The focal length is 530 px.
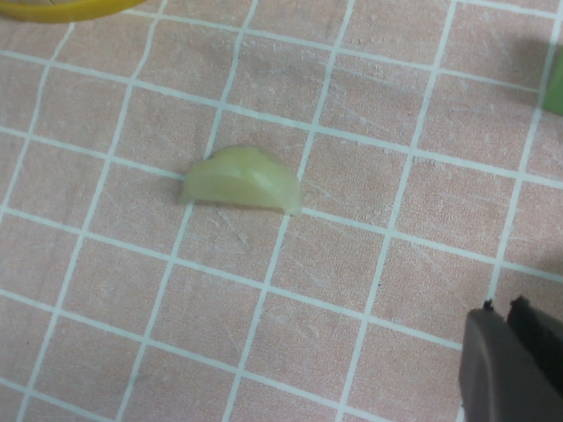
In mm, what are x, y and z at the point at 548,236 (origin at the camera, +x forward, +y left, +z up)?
(236, -118, -11)

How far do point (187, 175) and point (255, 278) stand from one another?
0.193 feet

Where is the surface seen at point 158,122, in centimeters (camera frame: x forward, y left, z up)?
(28.0, 6.5, 4.7)

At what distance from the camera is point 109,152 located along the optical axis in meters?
0.282

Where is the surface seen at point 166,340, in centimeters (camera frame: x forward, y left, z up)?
(25.8, 5.6, -6.3)

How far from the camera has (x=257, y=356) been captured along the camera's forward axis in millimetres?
249

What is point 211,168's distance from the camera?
243 mm

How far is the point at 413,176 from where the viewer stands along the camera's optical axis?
251 millimetres

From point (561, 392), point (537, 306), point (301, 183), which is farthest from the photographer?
point (301, 183)

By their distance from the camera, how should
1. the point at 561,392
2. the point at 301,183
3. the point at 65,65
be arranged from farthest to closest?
the point at 65,65 > the point at 301,183 > the point at 561,392

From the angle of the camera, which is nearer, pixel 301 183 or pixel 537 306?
pixel 537 306

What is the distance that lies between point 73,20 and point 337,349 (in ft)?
0.744

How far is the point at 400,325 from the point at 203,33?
180 mm

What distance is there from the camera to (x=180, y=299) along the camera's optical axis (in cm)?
26.1

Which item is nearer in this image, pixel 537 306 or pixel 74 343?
pixel 537 306

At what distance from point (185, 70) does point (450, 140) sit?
0.140 meters

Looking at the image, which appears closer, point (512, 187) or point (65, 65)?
point (512, 187)

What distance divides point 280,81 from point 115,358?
0.161m

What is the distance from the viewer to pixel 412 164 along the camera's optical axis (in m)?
0.252

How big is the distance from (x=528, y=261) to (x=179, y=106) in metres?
0.185

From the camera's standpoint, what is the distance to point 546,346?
4.03 inches

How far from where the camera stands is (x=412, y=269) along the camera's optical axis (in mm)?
243

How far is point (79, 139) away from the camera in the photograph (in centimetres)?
28.6
